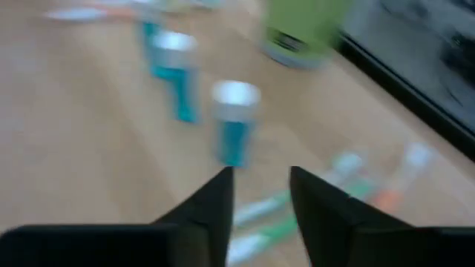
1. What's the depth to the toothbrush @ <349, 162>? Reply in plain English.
About 24.6 cm from the camera.
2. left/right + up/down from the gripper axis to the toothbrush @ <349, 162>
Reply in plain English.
It's 10.4 cm right and 5.8 cm down.
